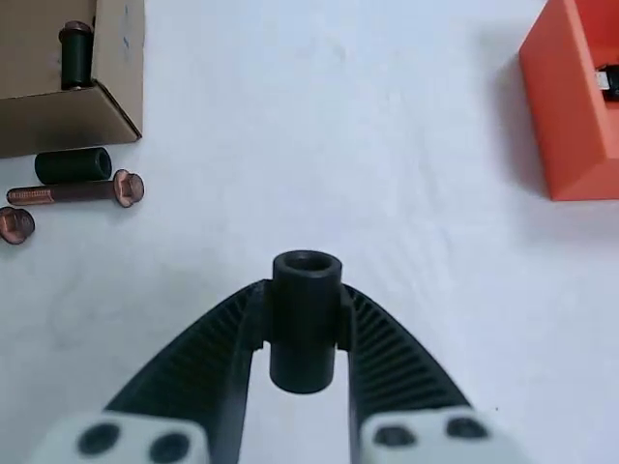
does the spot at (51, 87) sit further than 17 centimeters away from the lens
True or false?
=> True.
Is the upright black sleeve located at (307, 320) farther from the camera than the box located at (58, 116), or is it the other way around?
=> The box.
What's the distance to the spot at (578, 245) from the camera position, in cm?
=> About 22.6 centimeters.
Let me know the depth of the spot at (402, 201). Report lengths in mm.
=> About 237 millimeters.
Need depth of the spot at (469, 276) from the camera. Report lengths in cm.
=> About 22.2 centimeters.
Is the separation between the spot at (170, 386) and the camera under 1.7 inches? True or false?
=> False.
